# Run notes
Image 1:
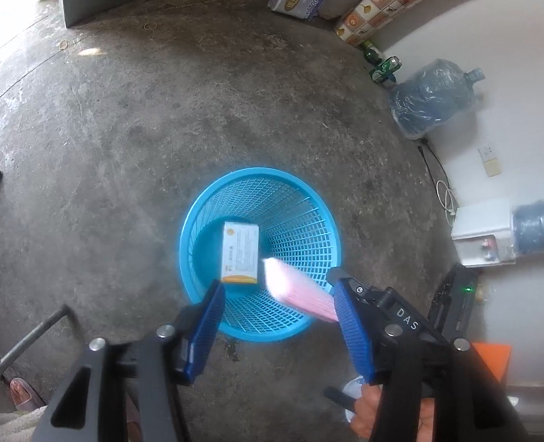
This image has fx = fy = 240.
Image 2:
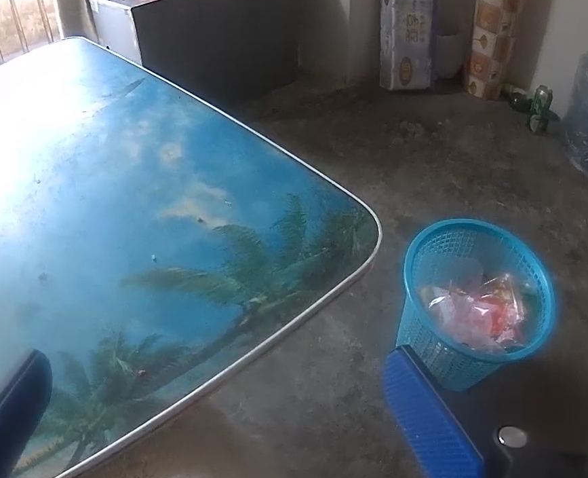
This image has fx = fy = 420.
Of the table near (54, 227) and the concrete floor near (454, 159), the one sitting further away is the concrete floor.
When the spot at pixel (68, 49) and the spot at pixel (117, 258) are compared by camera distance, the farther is the spot at pixel (68, 49).
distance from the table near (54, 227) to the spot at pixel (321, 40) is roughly 134.6 centimetres
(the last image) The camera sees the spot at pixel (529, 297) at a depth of 56.1 centimetres.
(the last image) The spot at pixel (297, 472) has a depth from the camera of 57.5 centimetres.
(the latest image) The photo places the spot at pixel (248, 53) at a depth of 118.3 centimetres.
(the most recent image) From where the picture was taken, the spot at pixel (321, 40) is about 136.7 centimetres away.
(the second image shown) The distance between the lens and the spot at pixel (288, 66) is 133.0 centimetres.
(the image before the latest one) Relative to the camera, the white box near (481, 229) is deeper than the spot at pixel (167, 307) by 41.8 centimetres.
